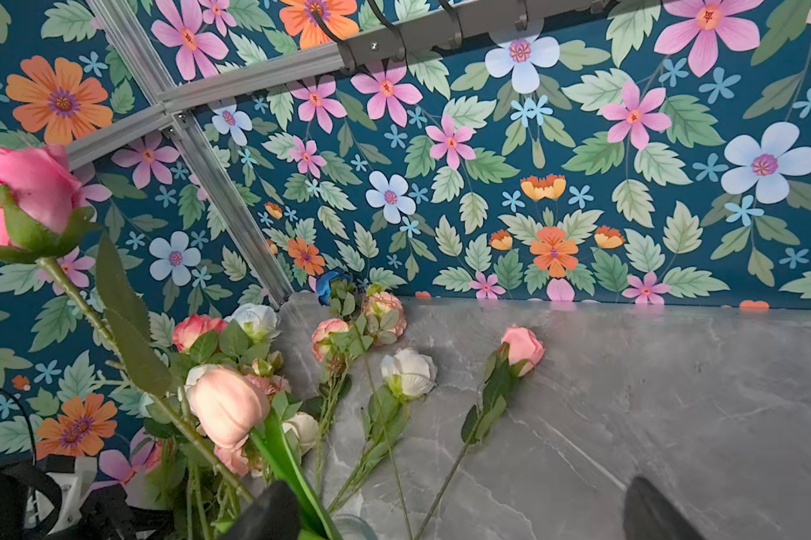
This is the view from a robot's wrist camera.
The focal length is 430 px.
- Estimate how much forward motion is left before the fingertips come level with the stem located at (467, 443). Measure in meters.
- about 0.300 meters
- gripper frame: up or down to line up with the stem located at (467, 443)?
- down
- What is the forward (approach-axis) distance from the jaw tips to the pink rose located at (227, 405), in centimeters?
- about 11.4 centimeters
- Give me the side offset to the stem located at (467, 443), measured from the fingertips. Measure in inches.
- right: 0.9 inches
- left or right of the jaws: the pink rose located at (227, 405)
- left
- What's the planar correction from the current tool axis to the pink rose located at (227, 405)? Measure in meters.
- left: 0.121 meters and down: 0.086 meters
